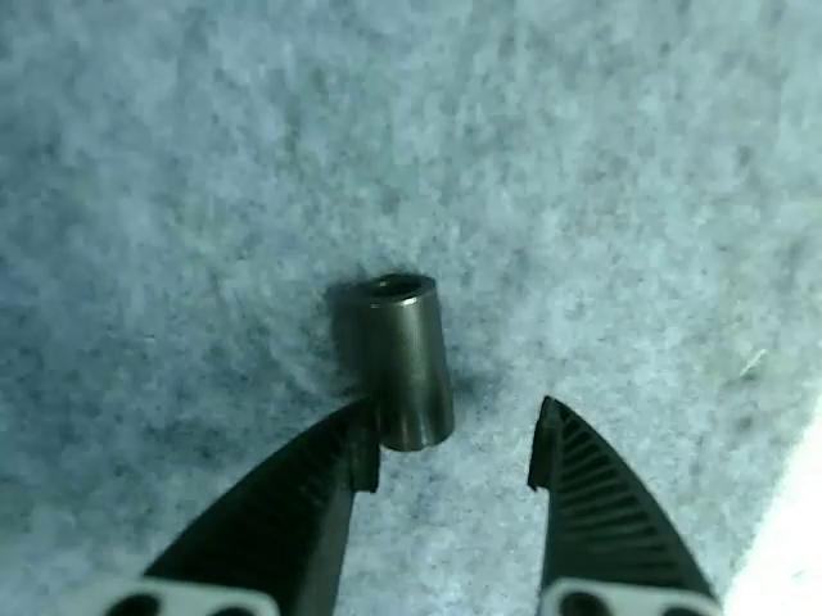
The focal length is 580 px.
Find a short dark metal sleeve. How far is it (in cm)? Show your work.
Location: (406, 368)
Edge pixels: (393, 275), (416, 449)
Size in the image = sqrt((416 - 393)^2 + (449 - 275)^2) = 176 px
Physical size: about 3.7 cm
Depth = focal length * physical size / size in the image = 580 * 3.7 / 176 = 12.2 cm
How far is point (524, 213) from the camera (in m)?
0.123
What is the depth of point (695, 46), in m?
0.116
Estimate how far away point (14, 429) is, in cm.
12.4
